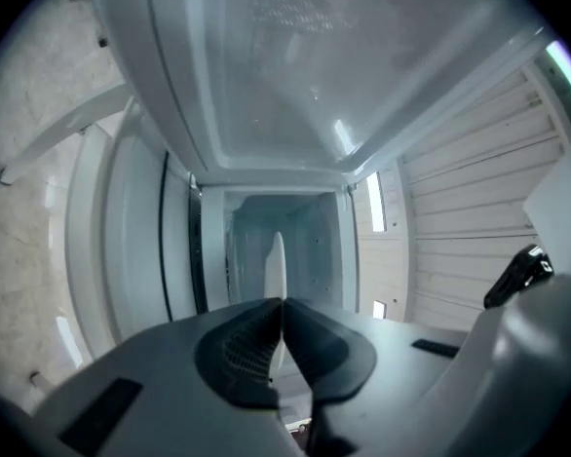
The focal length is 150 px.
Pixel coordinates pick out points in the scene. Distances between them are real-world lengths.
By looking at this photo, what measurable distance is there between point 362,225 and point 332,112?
8.614ft

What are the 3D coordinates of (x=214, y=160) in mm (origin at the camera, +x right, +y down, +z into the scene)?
(-62, -61, 115)

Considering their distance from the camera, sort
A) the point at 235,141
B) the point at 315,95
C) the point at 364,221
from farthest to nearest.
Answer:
the point at 364,221, the point at 235,141, the point at 315,95

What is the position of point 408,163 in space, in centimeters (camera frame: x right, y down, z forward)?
(154.3, -80.5, 144.0)

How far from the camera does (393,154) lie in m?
0.116

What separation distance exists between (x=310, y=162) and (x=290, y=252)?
30.2 cm

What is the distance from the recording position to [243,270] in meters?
0.390

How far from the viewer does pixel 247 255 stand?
1.294ft

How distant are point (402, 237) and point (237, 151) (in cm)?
195.5

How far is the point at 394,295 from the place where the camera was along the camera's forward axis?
5.723 feet

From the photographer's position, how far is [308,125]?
0.096 meters

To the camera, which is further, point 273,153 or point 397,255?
point 397,255

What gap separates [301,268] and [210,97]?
0.387m

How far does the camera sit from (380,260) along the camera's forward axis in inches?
79.54

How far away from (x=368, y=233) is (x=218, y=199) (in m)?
2.540

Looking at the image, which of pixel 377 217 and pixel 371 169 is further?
pixel 377 217

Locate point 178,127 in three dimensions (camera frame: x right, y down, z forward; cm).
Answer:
(-6.9, -6.6, 7.0)

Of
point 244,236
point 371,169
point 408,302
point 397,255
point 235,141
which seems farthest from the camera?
point 397,255

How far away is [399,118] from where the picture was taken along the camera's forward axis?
78mm

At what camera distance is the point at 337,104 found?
3.06 inches

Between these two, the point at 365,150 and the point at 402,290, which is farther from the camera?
the point at 402,290

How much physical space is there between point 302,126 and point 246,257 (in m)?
0.358

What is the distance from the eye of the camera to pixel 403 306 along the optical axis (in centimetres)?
139.0
